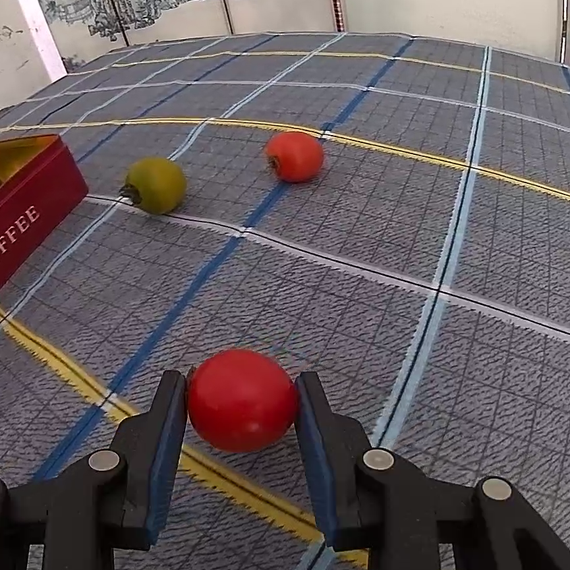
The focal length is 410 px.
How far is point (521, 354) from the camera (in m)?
0.131
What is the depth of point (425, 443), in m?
0.120
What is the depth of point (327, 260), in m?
0.190
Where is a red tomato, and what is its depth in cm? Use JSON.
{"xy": [243, 400], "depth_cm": 10.6}
